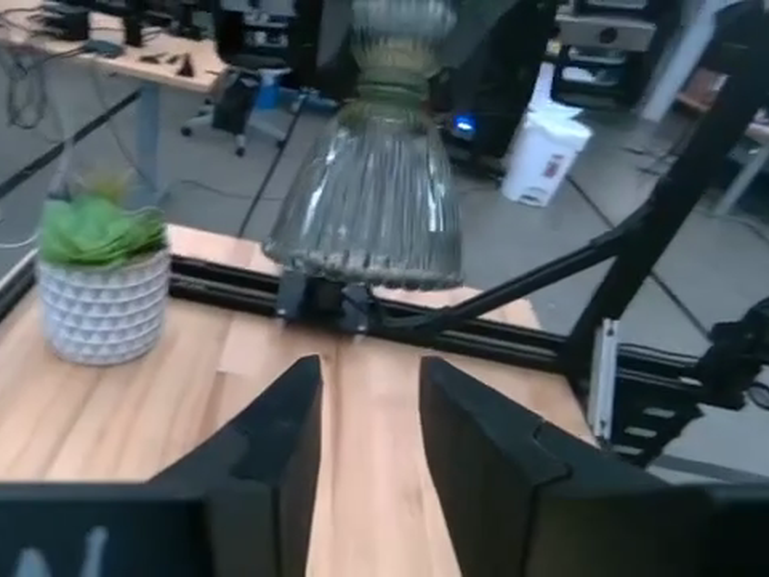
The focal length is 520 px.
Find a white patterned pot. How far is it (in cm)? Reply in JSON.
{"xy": [103, 302], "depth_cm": 51.2}
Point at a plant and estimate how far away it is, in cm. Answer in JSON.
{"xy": [95, 234], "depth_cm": 49.3}
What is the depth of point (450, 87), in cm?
15.1
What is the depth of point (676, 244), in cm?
362.3
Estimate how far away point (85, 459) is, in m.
0.469
